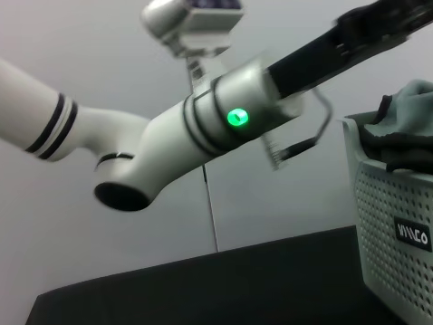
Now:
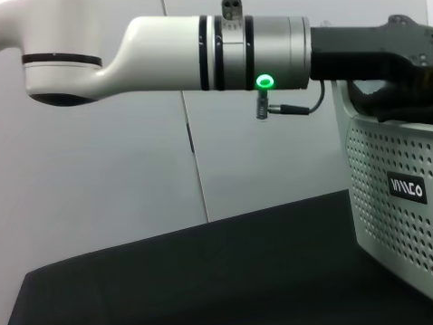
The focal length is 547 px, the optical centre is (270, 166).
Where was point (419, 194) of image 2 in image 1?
[425, 241]
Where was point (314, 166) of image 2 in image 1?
[324, 200]
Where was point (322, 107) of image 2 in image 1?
[335, 143]
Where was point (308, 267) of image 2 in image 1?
[314, 304]
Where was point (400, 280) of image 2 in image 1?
[405, 323]
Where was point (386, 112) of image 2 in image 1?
[394, 158]
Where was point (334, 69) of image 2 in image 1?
moved
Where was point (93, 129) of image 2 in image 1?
hidden
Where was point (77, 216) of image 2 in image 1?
[91, 241]
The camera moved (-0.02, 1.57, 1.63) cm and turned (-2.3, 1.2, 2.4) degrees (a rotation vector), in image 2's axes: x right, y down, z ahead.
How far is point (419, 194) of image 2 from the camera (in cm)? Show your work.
Match in image 1: (425, 241)
Lens distortion: small
Without the rotation = (425, 241) rotated by (2.3, -1.2, -2.4) degrees = (415, 212)
Shift in y = 212 − 194 = 18 px
Pixels from centre = 212 − 166 = 46 px
Depth = (focal length × move down − pixels from centre × move ahead) / shift = (547 × 1.57 − 46 × 1.63) / 18 = (858.79 − 74.98) / 18 = 783.81 / 18 = 43.5 cm
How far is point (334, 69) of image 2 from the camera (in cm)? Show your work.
Match in image 1: it moved, so can't triangulate
Depth by eye ≈ 39.5 cm
